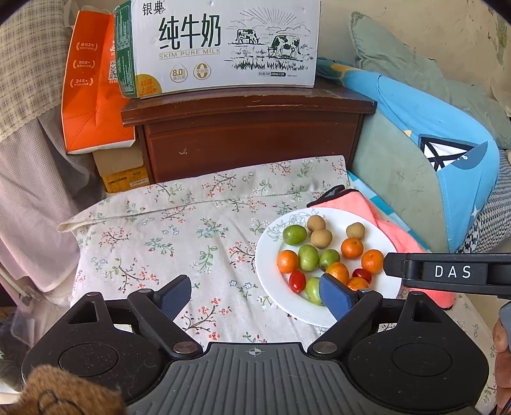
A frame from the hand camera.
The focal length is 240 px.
Q1. Who is nearer to the camera, the milk carton box seen at column 171, row 45 or the orange box seen at column 93, row 101? Reply in plain English.
A1. Out of the milk carton box seen at column 171, row 45 and the orange box seen at column 93, row 101, closest to the camera is the milk carton box.

Q2. Teleop here, how wide is the round brown fruit seen at column 322, row 237 so I can set the jaws (cm)? Reply in plain English.
A2. For the round brown fruit seen at column 322, row 237, the width is 3.1 centimetres.

Q3. From this vantage point, how far off is the white plate seen at column 270, row 244 (cm)? Reply in plain English.
A3. In camera coordinates, the white plate seen at column 270, row 244 has a depth of 32.6 centimetres.

Q4. Compare the pink towel seen at column 352, row 200 with the round brown fruit seen at column 322, row 237: which one is closer to the camera? Reply in plain English.
A4. Between the pink towel seen at column 352, row 200 and the round brown fruit seen at column 322, row 237, the lens is nearest to the round brown fruit.

